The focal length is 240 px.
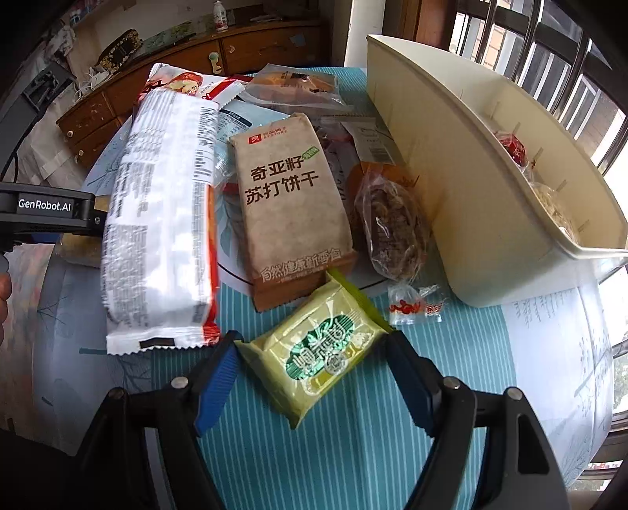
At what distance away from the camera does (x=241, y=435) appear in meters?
0.100

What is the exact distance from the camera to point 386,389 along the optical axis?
0.111 meters

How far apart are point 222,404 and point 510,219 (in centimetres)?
13.6

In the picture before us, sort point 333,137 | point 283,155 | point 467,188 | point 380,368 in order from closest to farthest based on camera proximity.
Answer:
point 467,188, point 380,368, point 283,155, point 333,137

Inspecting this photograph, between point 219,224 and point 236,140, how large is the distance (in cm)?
6.3

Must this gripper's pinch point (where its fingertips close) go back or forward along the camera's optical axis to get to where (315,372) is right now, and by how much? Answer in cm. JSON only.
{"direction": "back", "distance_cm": 3.0}

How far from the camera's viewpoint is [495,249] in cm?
8.2

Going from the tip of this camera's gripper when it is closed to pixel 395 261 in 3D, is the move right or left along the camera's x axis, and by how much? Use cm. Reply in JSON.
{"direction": "right", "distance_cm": 3.8}

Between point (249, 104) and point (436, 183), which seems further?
point (249, 104)

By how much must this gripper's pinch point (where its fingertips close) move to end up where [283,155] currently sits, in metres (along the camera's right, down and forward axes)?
(-0.021, -0.110, 0.010)

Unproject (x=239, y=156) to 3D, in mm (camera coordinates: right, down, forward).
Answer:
(-50, -76, 143)

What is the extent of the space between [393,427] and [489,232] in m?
0.107

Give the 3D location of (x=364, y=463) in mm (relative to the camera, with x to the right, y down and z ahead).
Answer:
(26, 100, 93)

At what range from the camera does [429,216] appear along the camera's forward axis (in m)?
0.145

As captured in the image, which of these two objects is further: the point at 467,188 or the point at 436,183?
the point at 436,183

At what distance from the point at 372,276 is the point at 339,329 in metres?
0.045

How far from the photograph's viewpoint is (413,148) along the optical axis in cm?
15.1

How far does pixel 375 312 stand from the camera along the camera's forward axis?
4.54 inches

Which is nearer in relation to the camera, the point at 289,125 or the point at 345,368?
the point at 345,368

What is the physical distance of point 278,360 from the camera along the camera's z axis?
0.320 ft

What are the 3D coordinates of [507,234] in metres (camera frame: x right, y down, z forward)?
(0.077, -0.014, 0.072)

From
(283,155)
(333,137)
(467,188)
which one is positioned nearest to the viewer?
(467,188)

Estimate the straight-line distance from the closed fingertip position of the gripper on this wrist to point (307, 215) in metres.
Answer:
0.067

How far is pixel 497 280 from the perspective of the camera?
0.089 m

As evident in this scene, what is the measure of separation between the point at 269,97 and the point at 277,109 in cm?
1.6

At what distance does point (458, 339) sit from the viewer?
12.1 centimetres

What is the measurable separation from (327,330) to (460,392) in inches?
2.49
